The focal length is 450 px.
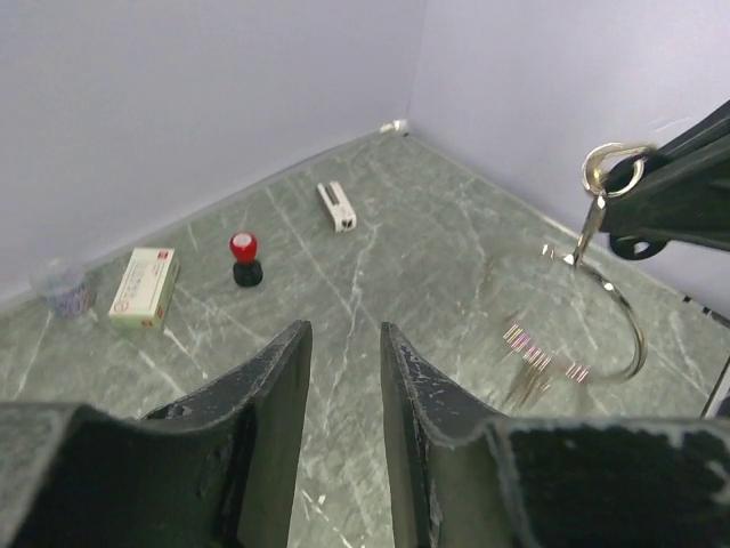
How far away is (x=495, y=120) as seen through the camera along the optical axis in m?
0.832

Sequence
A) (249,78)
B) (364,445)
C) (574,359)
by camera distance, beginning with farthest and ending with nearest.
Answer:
(249,78), (574,359), (364,445)

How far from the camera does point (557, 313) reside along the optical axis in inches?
25.41

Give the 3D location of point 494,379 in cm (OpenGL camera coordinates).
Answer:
(16.5, -12.9, -56.4)

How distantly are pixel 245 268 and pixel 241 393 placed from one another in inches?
21.50

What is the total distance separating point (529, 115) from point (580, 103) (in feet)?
0.292

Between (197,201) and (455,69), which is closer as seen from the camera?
(197,201)

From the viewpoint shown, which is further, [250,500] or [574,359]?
[574,359]

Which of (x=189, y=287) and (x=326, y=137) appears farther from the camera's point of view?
(x=326, y=137)

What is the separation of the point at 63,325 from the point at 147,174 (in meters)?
0.236

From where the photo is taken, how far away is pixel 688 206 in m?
0.151

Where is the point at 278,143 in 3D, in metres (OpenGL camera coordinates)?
(-0.150, 0.235, -0.785)

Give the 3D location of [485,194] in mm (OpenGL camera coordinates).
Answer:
(223, 152, -821)

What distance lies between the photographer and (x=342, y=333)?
0.591m

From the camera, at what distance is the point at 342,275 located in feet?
2.163

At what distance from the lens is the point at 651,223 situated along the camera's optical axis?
0.159 meters

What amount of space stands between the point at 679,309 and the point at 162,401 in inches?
28.88

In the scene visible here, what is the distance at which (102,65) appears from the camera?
516 mm

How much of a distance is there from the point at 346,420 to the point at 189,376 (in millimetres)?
194

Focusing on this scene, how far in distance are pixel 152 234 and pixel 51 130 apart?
0.661ft

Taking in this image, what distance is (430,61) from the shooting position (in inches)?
34.22

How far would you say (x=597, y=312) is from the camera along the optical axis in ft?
2.145

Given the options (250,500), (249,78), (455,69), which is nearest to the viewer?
(250,500)
